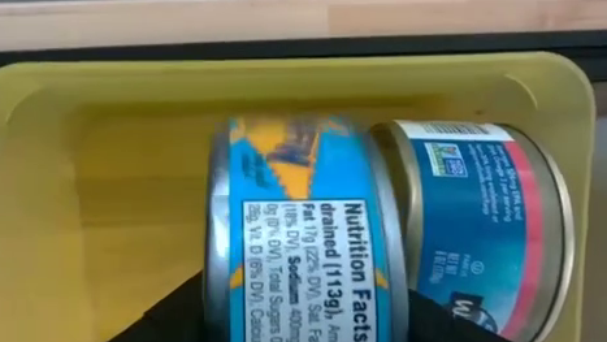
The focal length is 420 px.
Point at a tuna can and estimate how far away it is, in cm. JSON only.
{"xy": [307, 284], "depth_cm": 7.0}
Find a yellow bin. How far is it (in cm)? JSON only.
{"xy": [85, 134], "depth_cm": 17.9}
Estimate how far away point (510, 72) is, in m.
0.130
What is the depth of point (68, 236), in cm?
17.4
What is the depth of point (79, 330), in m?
0.182
